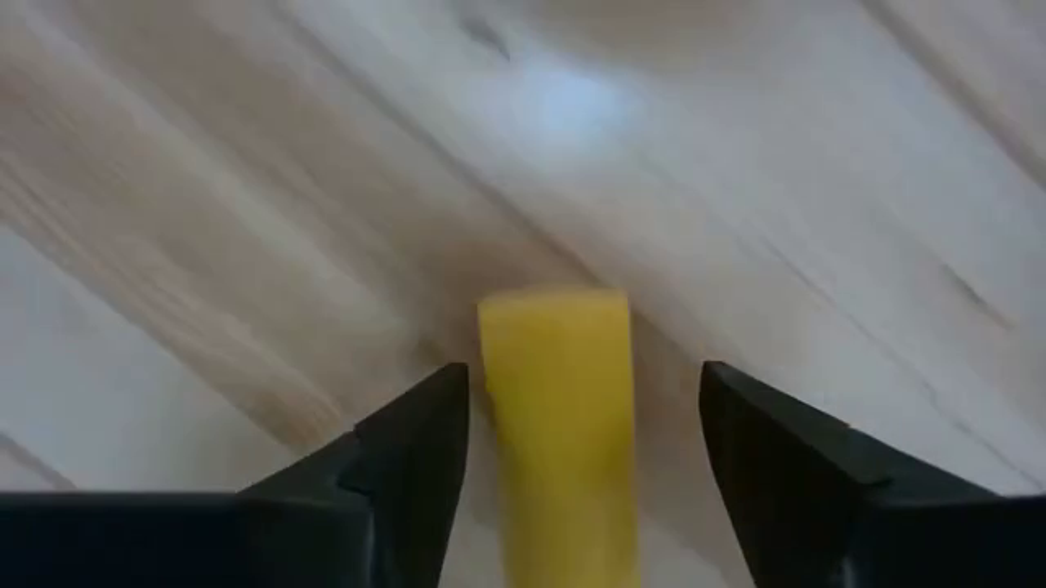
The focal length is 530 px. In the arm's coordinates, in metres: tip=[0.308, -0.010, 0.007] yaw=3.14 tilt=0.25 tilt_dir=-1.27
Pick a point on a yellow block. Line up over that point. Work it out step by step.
Yellow block: at (553, 332)
Going straight down, the gripper lands at: (581, 388)
Gap right in the image ~ -0.006 m
Gap up in the image ~ 0.014 m
Image right, in the arm's axes = (cos(yaw), sin(yaw)) = (cos(3.14), sin(3.14)) = (-1.000, 0.002)
Image up, in the arm's axes = (-sin(yaw), cos(yaw)) = (-0.002, -1.000)
Move = gap right * image right + gap up * image up = -0.006 * (-1.000, 0.002) + 0.014 * (-0.002, -1.000) = (0.006, -0.014) m
New position = tip + move = (0.308, -0.010) + (0.006, -0.014) = (0.314, -0.024) m
Distance to move = sqrt(0.006**2 + (-0.014)**2) = 0.015 m
Lined up before moving (within 0.02 m)? 0.015 < 0.02, so yes
